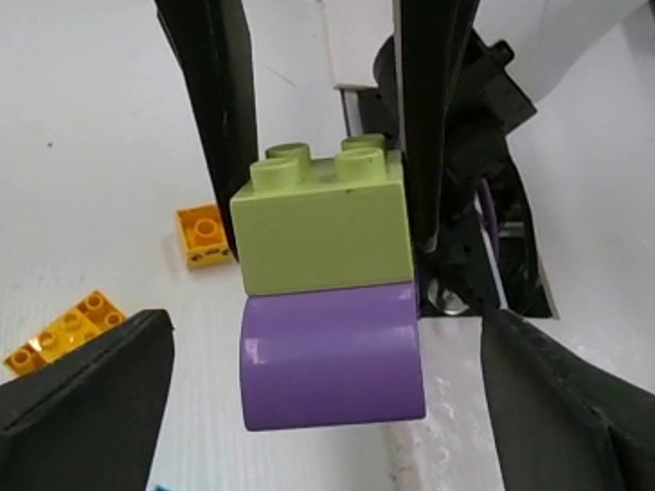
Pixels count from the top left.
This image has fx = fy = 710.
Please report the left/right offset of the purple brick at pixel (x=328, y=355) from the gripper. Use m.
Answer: 0.002 m to the right
